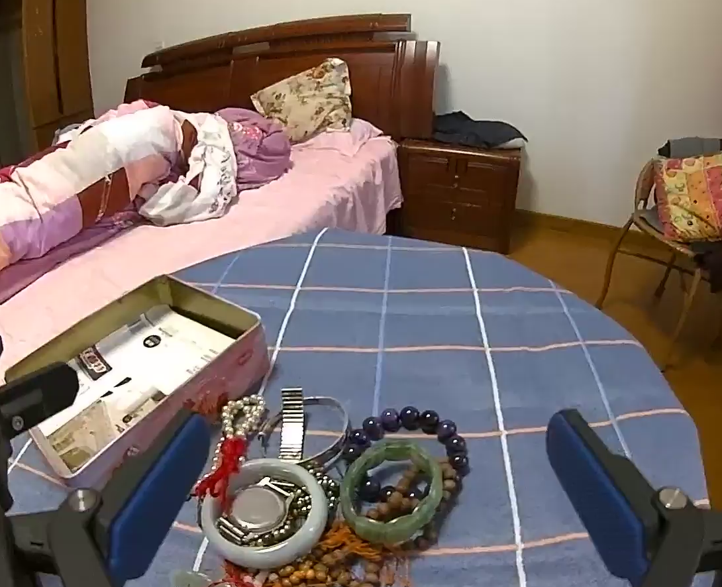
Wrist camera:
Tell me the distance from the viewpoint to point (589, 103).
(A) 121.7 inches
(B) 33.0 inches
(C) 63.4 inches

C

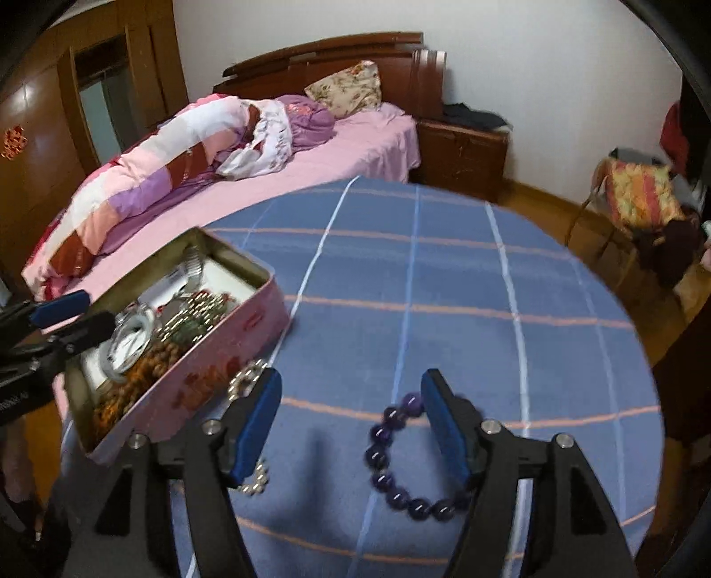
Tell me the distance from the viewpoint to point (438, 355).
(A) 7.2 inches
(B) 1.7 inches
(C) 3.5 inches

A

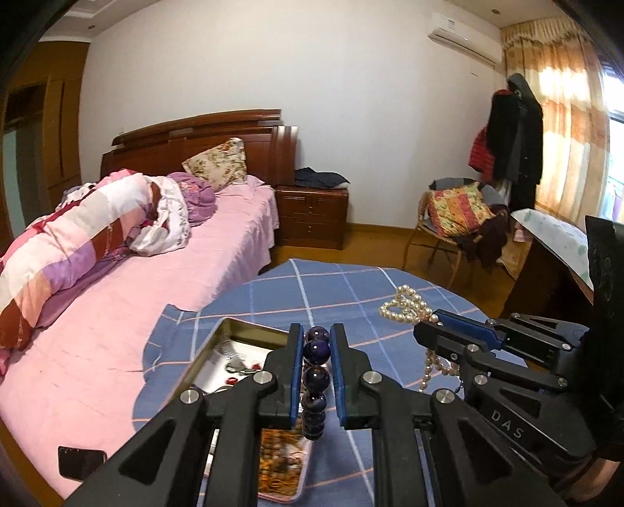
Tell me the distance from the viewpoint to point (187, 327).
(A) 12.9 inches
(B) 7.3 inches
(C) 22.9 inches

A

